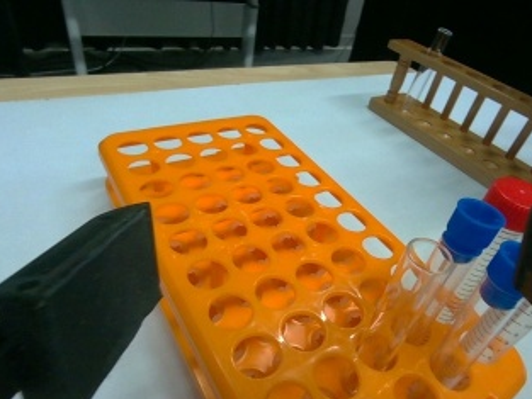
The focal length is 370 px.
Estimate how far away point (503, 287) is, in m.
0.118
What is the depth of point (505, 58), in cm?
103.3
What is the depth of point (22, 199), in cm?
24.6
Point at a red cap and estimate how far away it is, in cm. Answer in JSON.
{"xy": [514, 194], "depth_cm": 13.2}
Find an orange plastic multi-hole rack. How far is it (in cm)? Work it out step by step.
Position in the image: (279, 255)
Edge pixels: (199, 382), (365, 210)
Apparent size = √((365 − 199)² + (382 − 210)²) = 239 px
Physical size ≈ 12.9 cm
Distance from the camera = focal length × physical size / apparent size = 370 × 12.9 / 239 = 20.0 cm
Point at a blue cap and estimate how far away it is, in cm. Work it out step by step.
Position in the image: (500, 292)
Edge pixels: (501, 243), (501, 308)
Apparent size = 308 − 243 = 65 px
Physical size ≈ 2.2 cm
Distance from the camera = focal length × physical size / apparent size = 370 × 2.2 / 65 = 12.5 cm
